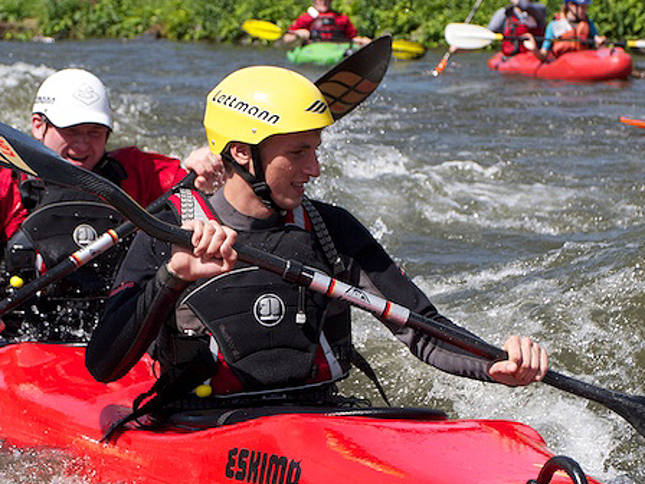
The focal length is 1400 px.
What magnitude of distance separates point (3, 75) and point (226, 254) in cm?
1237

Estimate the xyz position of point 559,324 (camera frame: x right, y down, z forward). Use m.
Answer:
(1.06, 0.37, 6.32)

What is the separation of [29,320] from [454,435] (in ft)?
7.27

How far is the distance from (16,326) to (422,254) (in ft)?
10.2

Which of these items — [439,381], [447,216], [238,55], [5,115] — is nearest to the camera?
[439,381]

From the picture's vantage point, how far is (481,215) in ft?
29.3

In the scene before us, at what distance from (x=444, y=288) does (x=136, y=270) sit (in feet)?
11.2

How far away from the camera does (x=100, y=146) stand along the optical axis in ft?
17.1

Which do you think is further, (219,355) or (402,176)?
(402,176)

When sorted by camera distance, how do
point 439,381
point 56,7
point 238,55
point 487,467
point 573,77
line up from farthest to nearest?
point 56,7 → point 238,55 → point 573,77 → point 439,381 → point 487,467

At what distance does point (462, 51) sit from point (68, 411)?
15758mm

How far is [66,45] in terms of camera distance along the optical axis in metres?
22.6

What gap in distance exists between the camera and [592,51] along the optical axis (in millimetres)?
15695

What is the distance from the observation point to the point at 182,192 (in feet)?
13.5

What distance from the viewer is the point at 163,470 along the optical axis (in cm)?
410

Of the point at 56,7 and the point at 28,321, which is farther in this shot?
the point at 56,7

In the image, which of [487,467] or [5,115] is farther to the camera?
[5,115]

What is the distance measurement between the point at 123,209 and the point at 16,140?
840mm

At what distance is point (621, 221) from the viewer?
8.50 meters

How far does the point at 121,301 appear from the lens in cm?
385

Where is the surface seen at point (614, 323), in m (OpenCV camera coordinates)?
(1.28, 0.36, 6.26)

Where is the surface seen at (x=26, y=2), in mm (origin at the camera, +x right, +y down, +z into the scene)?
(-5468, -4435, 25609)

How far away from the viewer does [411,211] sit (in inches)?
358
